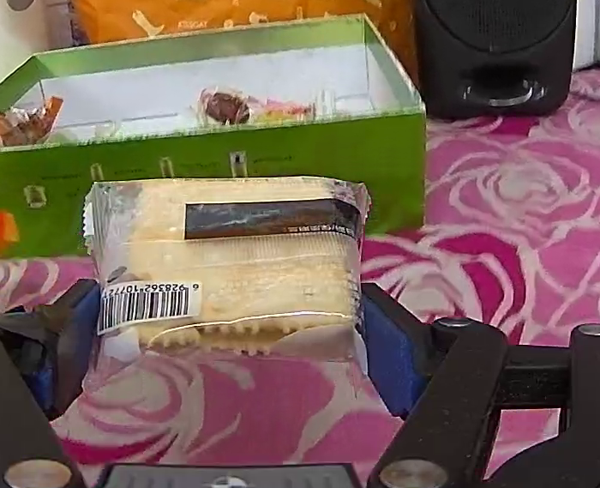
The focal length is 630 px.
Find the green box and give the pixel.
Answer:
(177,169)

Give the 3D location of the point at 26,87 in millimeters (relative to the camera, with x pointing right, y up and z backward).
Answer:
(-216, 120, -461)

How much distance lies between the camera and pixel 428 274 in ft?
0.973

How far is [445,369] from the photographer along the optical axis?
0.086 m

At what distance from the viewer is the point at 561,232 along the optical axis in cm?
31.7

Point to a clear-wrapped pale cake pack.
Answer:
[229,255]

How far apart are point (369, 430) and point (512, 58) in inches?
12.44

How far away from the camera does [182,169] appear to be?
12.25 inches

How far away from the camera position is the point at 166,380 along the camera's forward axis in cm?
24.7

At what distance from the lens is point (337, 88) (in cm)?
50.1

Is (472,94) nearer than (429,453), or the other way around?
(429,453)

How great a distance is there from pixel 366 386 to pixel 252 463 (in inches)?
2.16

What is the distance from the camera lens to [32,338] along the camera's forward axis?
9.4cm

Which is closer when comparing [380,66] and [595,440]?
[595,440]

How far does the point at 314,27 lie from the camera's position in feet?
1.565

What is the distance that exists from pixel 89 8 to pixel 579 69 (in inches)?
17.78

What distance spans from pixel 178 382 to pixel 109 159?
0.124m

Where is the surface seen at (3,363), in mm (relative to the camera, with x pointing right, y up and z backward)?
(-40, -18, -80)
